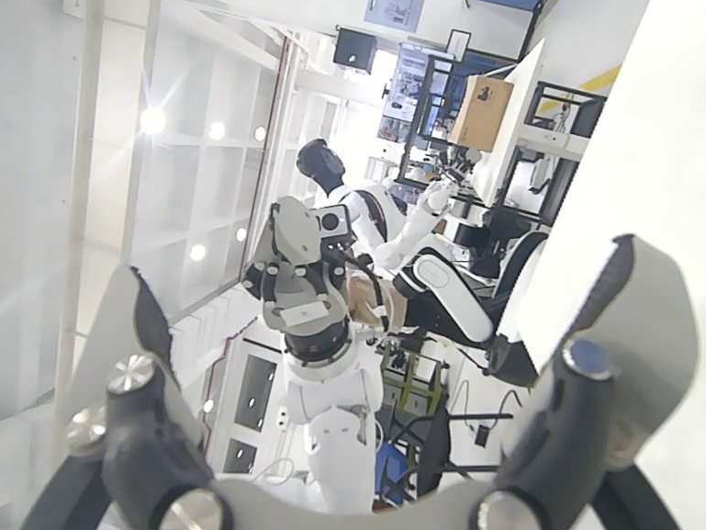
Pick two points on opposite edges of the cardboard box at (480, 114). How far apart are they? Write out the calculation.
True size ≈ 29.1 cm
Opposite edges: (470, 147), (492, 77)
Size in pixels = √((492 - 470)² + (147 - 77)²) = 73 px
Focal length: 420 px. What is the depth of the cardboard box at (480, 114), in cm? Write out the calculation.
Depth = focal length · true size / size in pixels = 420 · 29.1 / 73 = 167.4 cm
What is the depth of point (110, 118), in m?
3.63
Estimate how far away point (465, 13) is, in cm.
478.8
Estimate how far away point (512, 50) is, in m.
4.78
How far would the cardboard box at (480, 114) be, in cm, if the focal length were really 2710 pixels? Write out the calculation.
Depth = focal length · true size / size in pixels = 2710 · 29.1 / 73 = 1080.3 cm
